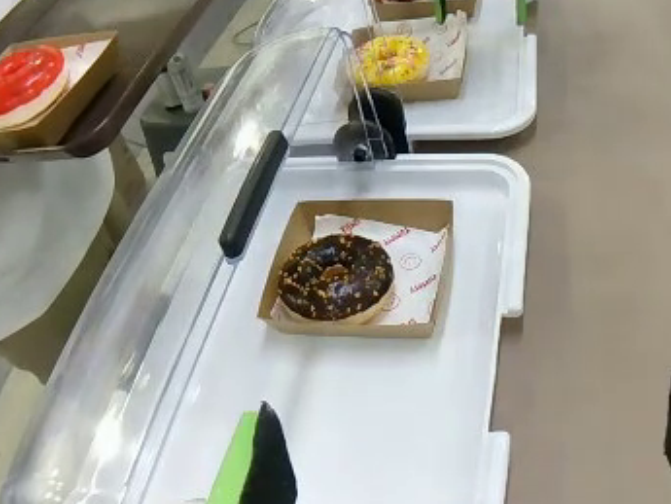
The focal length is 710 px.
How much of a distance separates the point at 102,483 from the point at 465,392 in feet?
0.878

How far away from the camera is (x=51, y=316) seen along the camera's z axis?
865 mm

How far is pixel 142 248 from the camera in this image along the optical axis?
424 mm

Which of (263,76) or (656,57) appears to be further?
(656,57)

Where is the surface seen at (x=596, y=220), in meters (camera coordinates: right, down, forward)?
(0.223, -0.025, 0.576)

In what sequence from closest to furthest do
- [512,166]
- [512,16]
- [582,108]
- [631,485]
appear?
[631,485] → [512,166] → [582,108] → [512,16]

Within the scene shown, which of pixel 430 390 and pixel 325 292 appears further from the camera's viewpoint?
pixel 325 292

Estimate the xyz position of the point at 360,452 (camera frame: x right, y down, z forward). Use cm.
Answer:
(1.6, 14.0, 48.0)

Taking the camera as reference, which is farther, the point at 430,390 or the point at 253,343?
the point at 253,343

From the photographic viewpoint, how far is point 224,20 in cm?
286.0

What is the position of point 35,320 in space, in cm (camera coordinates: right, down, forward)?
(-38.1, 9.0, 84.1)

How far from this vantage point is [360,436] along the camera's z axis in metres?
0.487

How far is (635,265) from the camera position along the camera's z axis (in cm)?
53.6

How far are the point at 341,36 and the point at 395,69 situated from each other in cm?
22.6

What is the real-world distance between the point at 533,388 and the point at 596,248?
0.144 meters

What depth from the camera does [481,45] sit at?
786 millimetres

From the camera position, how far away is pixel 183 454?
51.0 centimetres

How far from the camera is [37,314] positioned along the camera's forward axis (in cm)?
83.2

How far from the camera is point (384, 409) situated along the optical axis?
499mm

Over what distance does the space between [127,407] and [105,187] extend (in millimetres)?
612

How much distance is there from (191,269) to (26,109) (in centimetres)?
25.6

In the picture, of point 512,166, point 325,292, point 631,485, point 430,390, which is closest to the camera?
point 631,485

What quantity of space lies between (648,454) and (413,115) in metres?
0.421
